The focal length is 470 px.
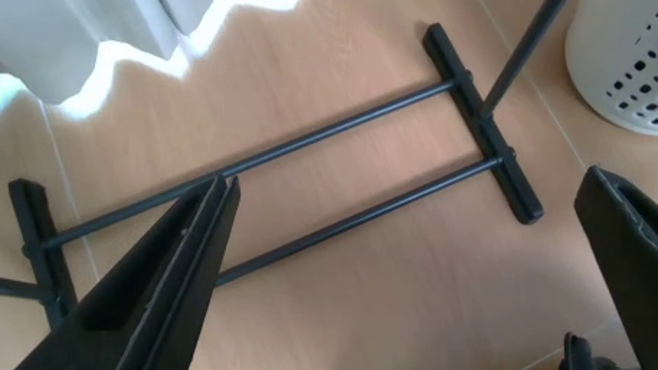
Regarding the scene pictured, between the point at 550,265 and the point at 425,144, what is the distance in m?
0.294

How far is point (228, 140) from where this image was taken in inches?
33.09

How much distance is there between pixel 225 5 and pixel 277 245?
47.1 cm

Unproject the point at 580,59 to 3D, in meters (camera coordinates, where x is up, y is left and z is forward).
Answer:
(0.219, -0.439, 0.795)

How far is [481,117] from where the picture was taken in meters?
0.792

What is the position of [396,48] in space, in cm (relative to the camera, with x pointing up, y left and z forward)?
(25.6, -12.8, 88.9)

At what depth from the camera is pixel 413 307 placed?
738 millimetres

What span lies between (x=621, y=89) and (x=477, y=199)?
29.2cm

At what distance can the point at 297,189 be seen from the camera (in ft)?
2.652

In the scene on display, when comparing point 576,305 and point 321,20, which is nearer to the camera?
point 576,305

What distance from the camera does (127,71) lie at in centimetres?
89.0

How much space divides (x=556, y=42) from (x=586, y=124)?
0.575 feet

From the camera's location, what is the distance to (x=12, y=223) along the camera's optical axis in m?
0.806

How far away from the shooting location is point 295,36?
90.5 cm

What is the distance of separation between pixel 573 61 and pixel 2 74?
100.0cm

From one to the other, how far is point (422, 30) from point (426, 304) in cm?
51.1

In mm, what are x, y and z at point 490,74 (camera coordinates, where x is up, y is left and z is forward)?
(206, -301, 866)

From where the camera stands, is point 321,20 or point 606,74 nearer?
point 606,74

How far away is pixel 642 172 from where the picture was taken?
79.6 centimetres

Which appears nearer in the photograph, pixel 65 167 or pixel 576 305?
pixel 576 305

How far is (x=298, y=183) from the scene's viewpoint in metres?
0.811
